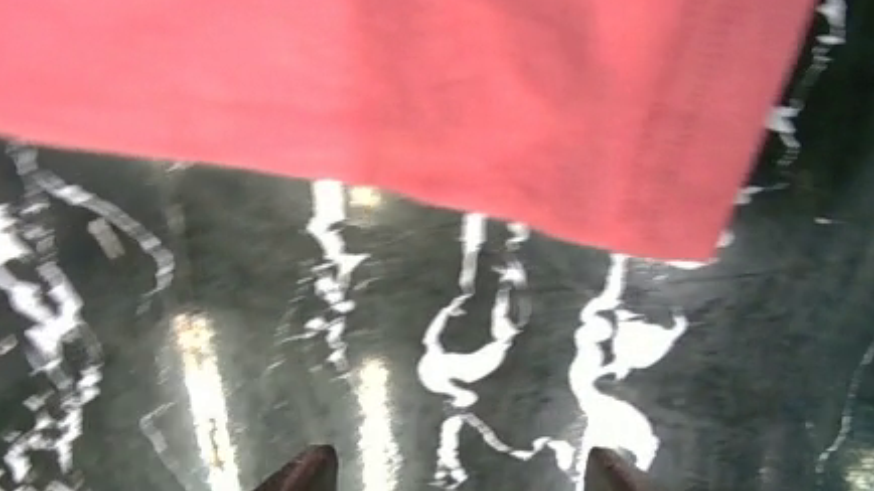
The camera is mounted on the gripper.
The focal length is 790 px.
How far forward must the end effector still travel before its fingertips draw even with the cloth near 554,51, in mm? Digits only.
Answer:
60
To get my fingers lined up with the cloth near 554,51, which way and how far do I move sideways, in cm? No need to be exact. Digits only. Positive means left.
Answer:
-2
